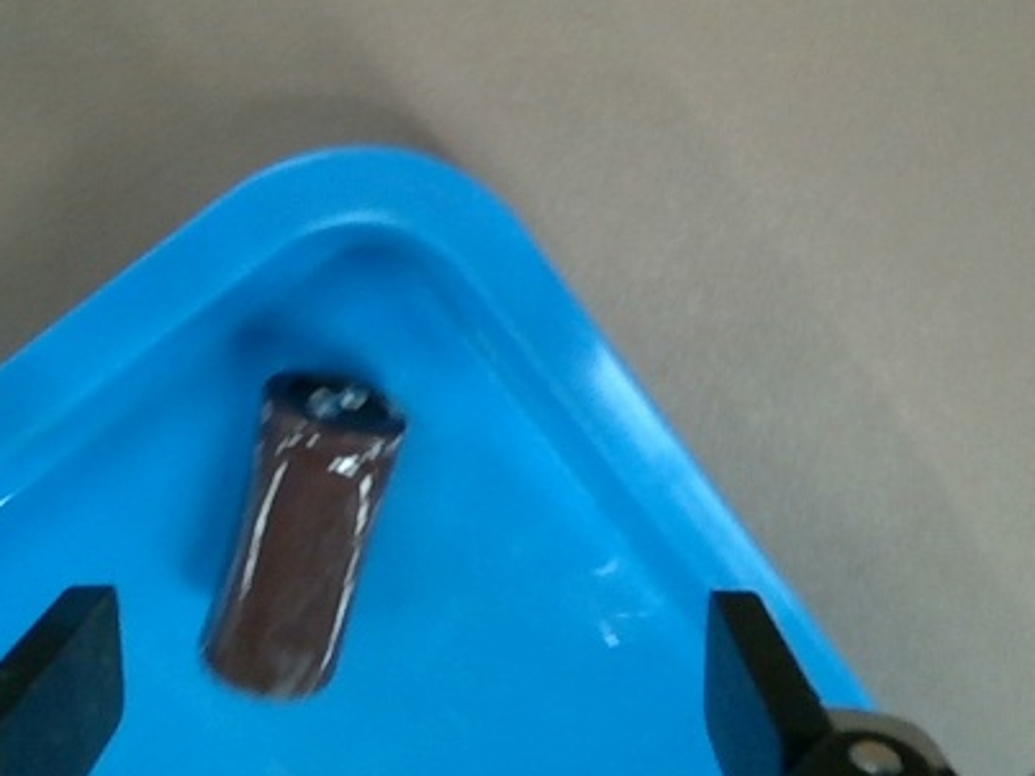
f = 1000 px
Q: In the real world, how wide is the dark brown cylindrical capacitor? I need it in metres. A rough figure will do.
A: About 0.02 m
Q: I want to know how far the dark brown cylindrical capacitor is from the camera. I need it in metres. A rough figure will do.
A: About 0.19 m
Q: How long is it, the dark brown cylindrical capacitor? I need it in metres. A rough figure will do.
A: About 0.06 m
